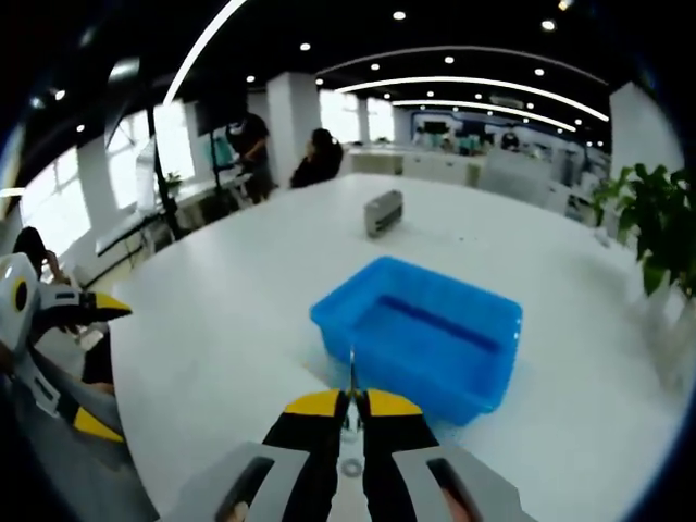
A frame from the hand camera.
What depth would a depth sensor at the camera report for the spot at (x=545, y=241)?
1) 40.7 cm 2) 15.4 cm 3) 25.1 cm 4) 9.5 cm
1)

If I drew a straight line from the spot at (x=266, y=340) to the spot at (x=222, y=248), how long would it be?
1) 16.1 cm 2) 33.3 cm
2)

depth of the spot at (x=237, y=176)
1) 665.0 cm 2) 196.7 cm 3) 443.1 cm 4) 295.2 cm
2)

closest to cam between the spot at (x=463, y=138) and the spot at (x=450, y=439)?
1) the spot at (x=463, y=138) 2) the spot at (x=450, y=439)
2)

